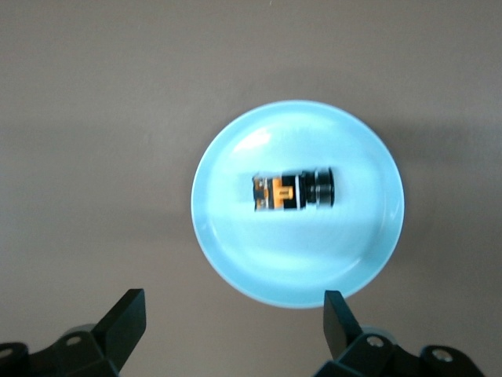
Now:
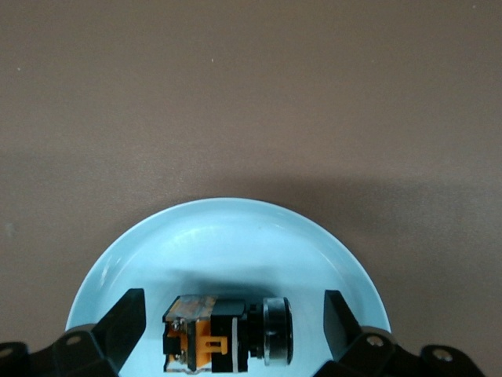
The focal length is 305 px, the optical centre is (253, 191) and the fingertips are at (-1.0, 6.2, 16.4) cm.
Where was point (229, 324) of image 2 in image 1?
[293, 180]
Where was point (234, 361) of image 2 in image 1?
[298, 203]
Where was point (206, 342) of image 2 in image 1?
[279, 192]
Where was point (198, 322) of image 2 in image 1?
[274, 179]
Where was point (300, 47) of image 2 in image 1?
out of view
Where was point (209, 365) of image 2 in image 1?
[281, 206]
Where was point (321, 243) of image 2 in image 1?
[360, 135]
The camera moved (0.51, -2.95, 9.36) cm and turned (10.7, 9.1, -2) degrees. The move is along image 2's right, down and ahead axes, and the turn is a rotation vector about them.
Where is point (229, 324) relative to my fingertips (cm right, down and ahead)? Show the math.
Same point in image 1: (293, 180)
Lens distortion: small
Corrected for the turn = (293, 180) rotated by (-10.7, -9.1, 2) degrees = (244, 238)
Disparity in y = 238 - 324 = -86 px
Pixels from centre = 238 - 191 = 47 px
Depth = (focal length * move down - pixels from centre * move ahead) / disparity = (305 * (-2.95) - 47 * 9.36) / (-86) = (-899.75 - 439.92) / (-86) = -1339.67 / (-86) = 15.6 cm
Right of the camera = (x - centre x) * depth / focal length = (229 - 253) * 15.6 / 305 = -1.2 cm
Down from the camera = (y - centre y) * depth / focal length = (324 - 191) * 15.6 / 305 = 6.8 cm
From the fingertips = (right, down, depth) - fingertips = (-1.2, 6.8, 15.6) - (-1.0, 6.2, 16.4) = (-0.2, 0.6, -0.8) cm
Is that point where the fingertips would close? yes
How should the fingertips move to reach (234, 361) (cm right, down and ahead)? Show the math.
Same point in image 1: (298, 203)
Lens distortion: small
Corrected for the turn = (298, 203) rotated by (-10.7, -9.1, 2) degrees = (248, 262)
Disparity in y = 262 - 361 = -99 px
Pixels from centre = 262 - 191 = 71 px
Depth = (focal length * move down - pixels from centre * move ahead) / disparity = (305 * (-2.95) - 71 * 9.36) / (-99) = (-899.75 - 664.56) / (-99) = -1564.31 / (-99) = 15.8 cm
Right of the camera = (x - centre x) * depth / focal length = (234 - 253) * 15.8 / 305 = -1.0 cm
Down from the camera = (y - centre y) * depth / focal length = (361 - 191) * 15.8 / 305 = 8.8 cm
From the fingertips = (right, down, depth) - fingertips = (-1.0, 8.8, 15.8) - (-1.0, 6.2, 16.4) = (0.0, 2.6, -0.6) cm
Is that point where the fingertips would close? no
